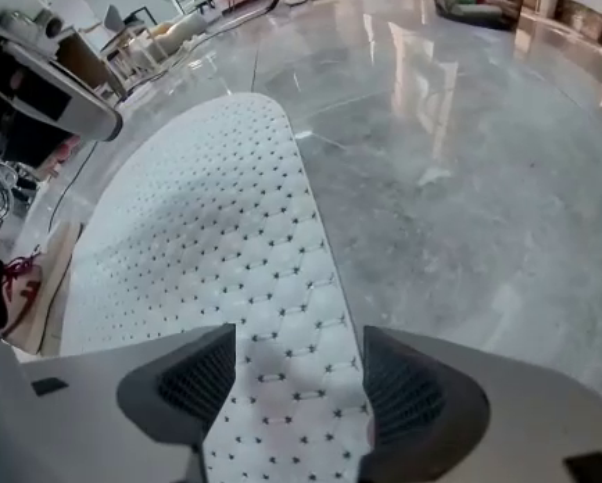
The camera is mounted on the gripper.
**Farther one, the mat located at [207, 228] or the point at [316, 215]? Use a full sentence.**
Of the mat located at [207, 228] and the point at [316, 215], the one sitting further away is the mat located at [207, 228].

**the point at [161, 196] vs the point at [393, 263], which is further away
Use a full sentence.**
As for the point at [161, 196] and the point at [393, 263], the farther away is the point at [161, 196].

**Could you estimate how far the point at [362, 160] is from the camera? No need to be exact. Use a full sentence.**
The camera's distance to the point at [362, 160] comes out to 15 centimeters.

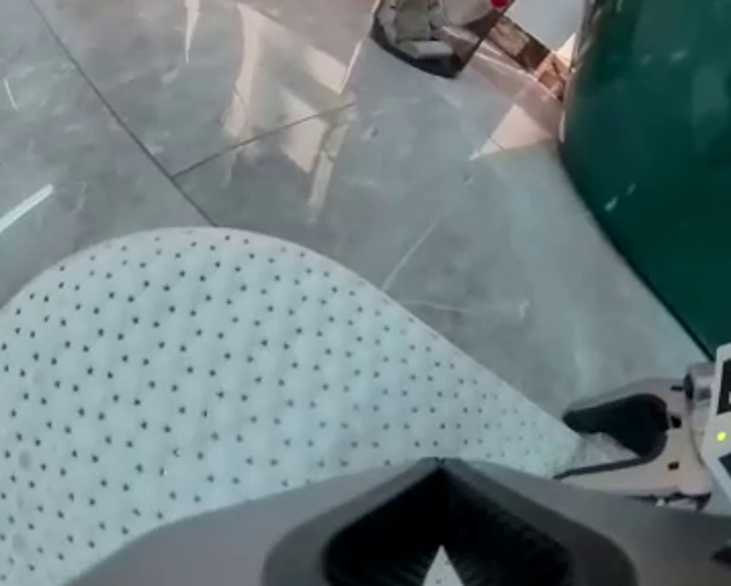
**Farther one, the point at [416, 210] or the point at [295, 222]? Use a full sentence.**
Of the point at [416, 210] and the point at [295, 222], the one sitting further away is the point at [416, 210].

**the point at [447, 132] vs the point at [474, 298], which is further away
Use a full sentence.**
As for the point at [447, 132] and the point at [474, 298], the farther away is the point at [447, 132].

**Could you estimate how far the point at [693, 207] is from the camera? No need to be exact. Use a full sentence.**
The camera's distance to the point at [693, 207] comes out to 29 centimeters.

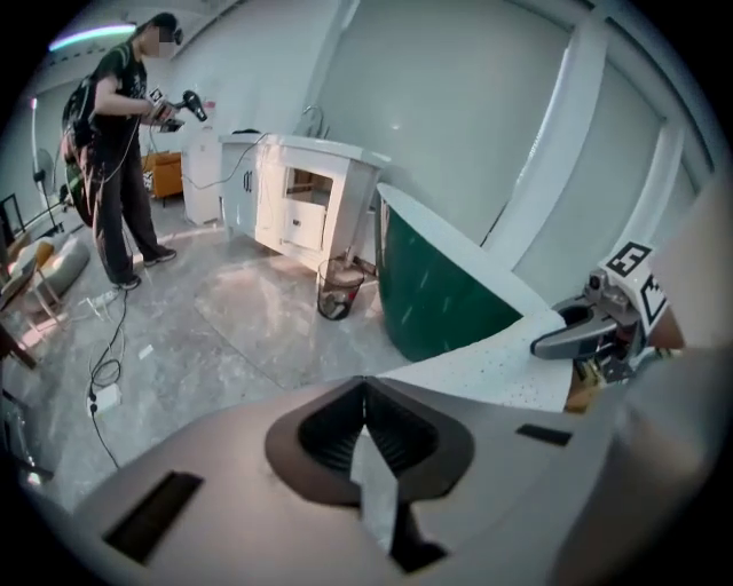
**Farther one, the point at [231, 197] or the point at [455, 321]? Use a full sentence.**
Of the point at [231, 197] and the point at [455, 321], the one sitting further away is the point at [231, 197].

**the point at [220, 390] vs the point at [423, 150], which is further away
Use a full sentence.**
As for the point at [220, 390] and the point at [423, 150], the farther away is the point at [423, 150].

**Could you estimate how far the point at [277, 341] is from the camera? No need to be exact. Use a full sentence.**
The camera's distance to the point at [277, 341] comes out to 73 centimeters.

